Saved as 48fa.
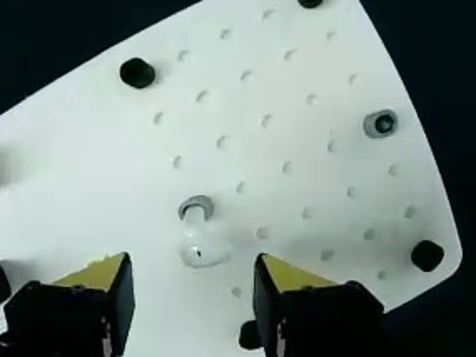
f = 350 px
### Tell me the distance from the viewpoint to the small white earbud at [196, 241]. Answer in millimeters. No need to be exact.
146

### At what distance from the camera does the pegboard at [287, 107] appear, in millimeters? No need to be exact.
138

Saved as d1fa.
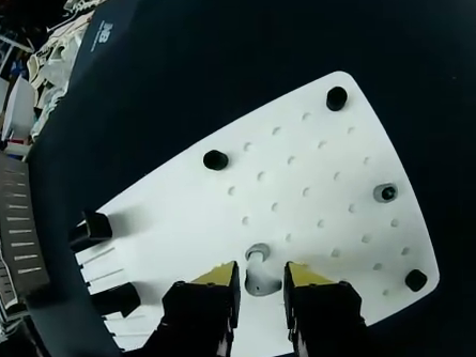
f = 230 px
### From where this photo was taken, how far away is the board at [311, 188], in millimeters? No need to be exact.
123

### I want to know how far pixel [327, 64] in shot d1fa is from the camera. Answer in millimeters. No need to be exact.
131

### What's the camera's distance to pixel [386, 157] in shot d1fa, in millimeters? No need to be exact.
110

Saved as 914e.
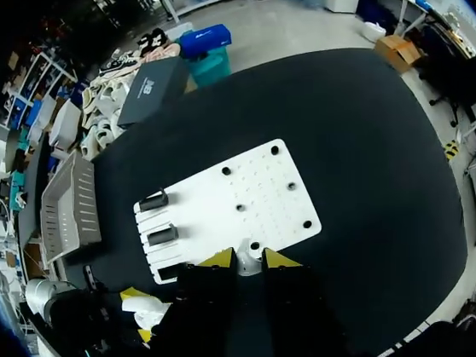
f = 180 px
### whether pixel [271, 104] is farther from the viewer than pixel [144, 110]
No.

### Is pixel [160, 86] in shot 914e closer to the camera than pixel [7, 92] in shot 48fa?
No.

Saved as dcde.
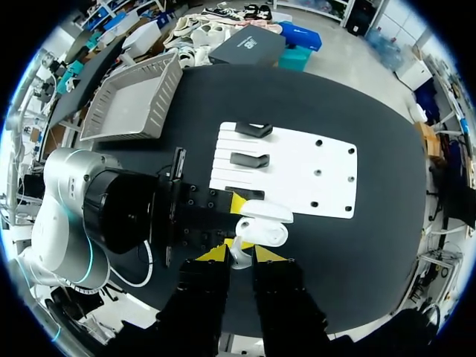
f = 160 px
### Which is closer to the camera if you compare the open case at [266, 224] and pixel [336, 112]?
open case at [266, 224]

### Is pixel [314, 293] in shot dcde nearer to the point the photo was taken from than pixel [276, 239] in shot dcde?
No.

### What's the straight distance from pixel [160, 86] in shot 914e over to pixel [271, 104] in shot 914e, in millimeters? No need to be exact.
485

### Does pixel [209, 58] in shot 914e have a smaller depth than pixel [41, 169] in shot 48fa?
No.

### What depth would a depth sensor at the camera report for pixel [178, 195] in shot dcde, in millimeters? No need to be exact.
144

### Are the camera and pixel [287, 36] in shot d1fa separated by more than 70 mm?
Yes.

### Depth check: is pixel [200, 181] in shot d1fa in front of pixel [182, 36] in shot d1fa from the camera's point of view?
Yes.

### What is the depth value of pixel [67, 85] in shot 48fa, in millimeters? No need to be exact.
144

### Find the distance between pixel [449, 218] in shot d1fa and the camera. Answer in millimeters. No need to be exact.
97

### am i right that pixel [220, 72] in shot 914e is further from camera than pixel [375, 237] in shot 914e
Yes.

